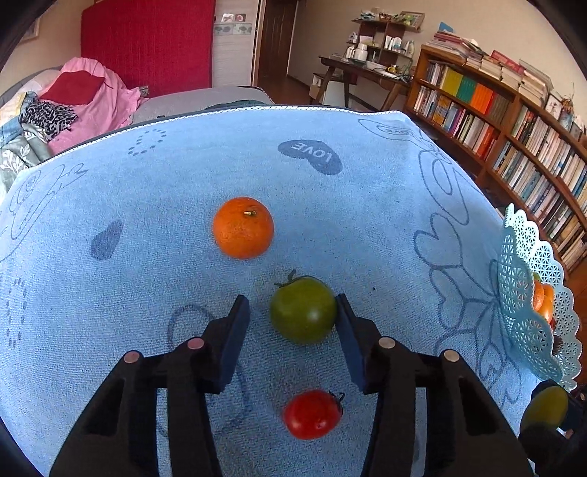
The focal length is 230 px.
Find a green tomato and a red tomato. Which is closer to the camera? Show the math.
Green tomato: pixel (303, 312), depth ≈ 10.3 cm
Red tomato: pixel (312, 414), depth ≈ 7.9 cm
Comparison: 7.9 < 10.3
Closer: red tomato
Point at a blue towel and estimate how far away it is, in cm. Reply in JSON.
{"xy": [385, 228], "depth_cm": 18.1}
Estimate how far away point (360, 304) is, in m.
0.138
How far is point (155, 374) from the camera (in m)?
0.060
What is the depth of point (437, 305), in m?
0.142
